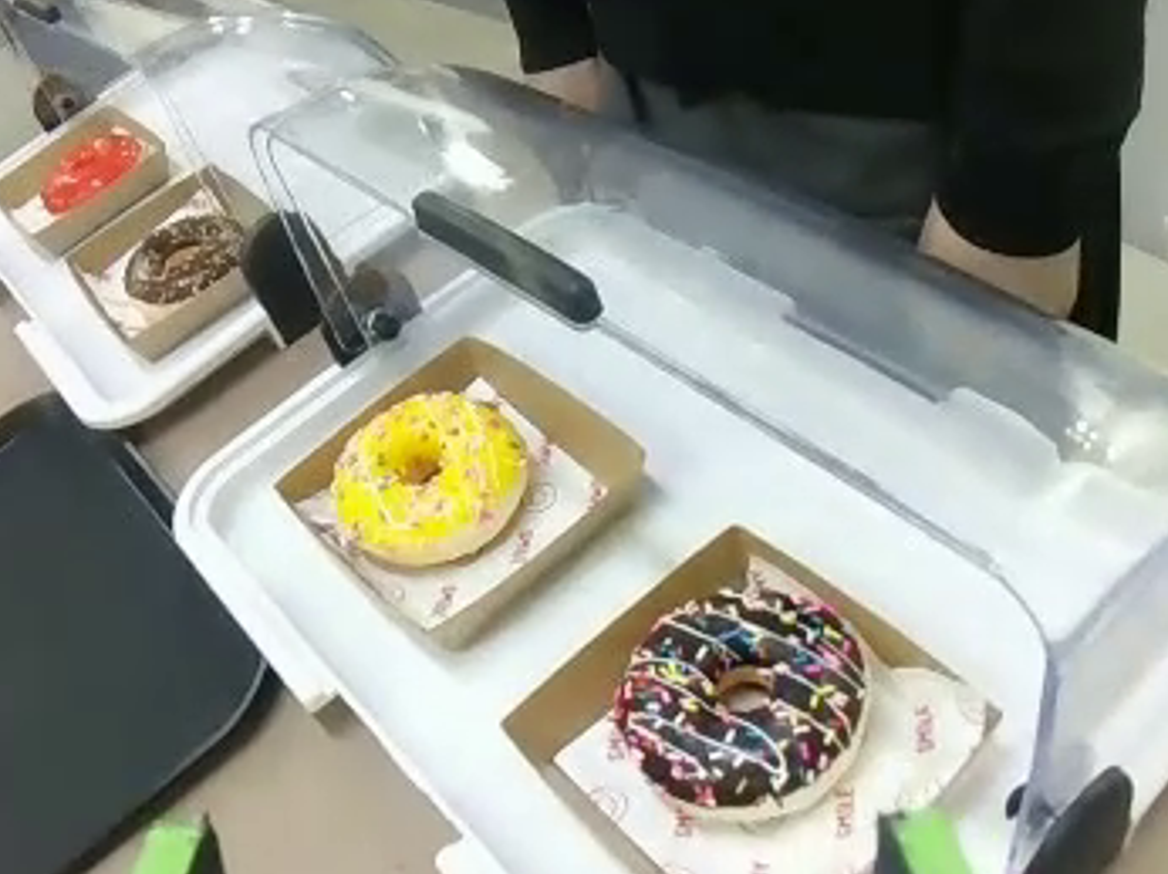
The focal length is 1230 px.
Please work out how wide the yellow donut is. Tell me briefly. -> Something like 89 mm.
